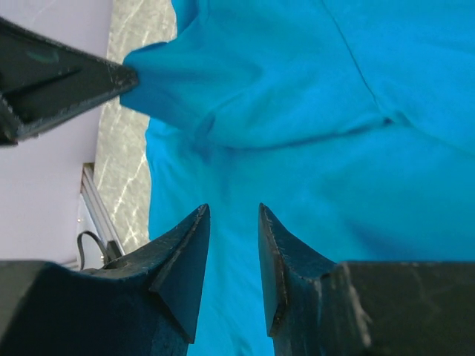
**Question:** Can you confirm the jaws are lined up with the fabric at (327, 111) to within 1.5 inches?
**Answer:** no

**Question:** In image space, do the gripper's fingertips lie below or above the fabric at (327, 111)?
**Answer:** below

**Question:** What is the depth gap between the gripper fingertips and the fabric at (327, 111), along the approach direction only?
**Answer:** approx. 46 millimeters

